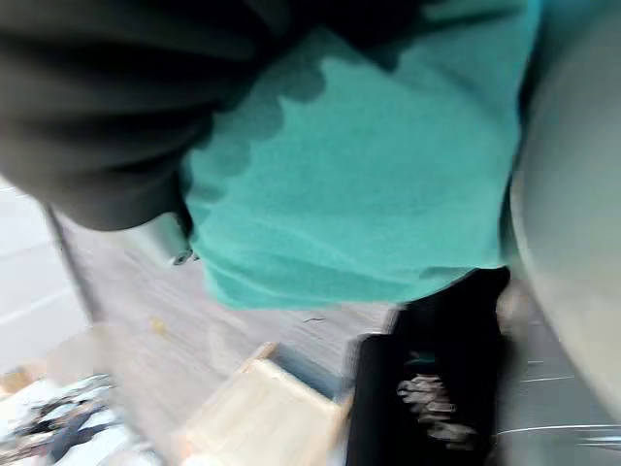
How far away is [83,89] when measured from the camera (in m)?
0.056

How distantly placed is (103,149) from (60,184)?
0.074 feet

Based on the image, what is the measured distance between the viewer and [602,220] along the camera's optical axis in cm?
10.3

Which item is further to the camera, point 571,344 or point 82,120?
point 571,344

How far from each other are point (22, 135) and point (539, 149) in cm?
13.6

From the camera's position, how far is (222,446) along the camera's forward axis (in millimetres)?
897

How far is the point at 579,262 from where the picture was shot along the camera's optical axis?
0.115m

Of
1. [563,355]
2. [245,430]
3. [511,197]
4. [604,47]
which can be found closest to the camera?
[604,47]

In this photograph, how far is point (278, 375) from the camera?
1.014 metres

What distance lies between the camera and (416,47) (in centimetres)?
9.9

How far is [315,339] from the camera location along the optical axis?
97.8 cm

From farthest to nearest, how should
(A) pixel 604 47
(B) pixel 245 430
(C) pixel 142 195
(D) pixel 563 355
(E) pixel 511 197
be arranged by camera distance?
(B) pixel 245 430 → (D) pixel 563 355 → (E) pixel 511 197 → (C) pixel 142 195 → (A) pixel 604 47

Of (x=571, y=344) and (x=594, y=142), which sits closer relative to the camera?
(x=594, y=142)

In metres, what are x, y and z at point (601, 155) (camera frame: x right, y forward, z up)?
(0.075, 0.072, 0.022)

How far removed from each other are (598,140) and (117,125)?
0.114 metres

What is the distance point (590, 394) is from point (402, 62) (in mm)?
208

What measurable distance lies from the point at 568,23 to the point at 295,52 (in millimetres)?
74

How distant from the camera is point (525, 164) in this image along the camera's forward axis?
98 mm

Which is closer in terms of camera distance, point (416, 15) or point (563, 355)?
point (416, 15)

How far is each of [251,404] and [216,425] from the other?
121 mm

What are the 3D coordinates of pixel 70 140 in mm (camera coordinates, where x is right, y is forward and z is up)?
(-52, 66, 24)

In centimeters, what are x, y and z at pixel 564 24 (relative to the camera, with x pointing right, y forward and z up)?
(6.2, 6.7, 5.2)

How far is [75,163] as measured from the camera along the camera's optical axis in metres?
0.072
